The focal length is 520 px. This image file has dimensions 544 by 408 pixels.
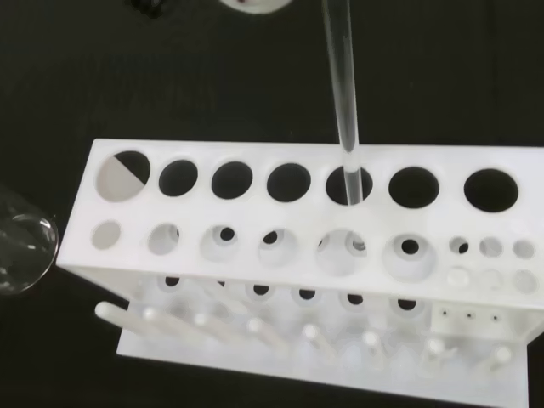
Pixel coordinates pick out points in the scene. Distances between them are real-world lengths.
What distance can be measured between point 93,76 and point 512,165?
32.8 cm

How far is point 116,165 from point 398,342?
0.607 feet

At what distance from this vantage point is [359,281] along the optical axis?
21.8 cm

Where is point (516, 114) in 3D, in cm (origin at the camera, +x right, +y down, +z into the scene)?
(15.3, -5.7, 33.2)

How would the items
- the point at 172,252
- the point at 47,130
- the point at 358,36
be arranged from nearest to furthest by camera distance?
the point at 172,252, the point at 358,36, the point at 47,130

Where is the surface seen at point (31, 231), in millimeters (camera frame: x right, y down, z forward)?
(-158, 18, 341)

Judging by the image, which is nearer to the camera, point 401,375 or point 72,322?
point 401,375

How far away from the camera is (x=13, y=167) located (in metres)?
0.400

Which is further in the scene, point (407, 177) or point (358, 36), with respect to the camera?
point (358, 36)

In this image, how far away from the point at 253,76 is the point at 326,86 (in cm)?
5.7

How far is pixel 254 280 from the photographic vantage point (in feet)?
0.750

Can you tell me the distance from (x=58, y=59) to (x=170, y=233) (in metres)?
0.258

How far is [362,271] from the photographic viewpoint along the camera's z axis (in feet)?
0.720

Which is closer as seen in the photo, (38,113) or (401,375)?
(401,375)

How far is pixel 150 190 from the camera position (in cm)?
26.0

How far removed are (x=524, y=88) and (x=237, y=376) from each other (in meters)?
0.255

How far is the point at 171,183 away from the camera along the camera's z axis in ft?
1.104

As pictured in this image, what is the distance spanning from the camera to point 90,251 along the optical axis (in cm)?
25.3

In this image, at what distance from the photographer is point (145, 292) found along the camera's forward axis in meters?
0.326

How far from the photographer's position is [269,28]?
1.324ft

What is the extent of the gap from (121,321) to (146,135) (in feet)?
0.533

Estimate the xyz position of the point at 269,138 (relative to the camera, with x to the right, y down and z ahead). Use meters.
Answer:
(-0.004, -0.046, 0.364)

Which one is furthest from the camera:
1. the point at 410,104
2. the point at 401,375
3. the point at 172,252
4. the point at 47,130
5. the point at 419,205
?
the point at 47,130
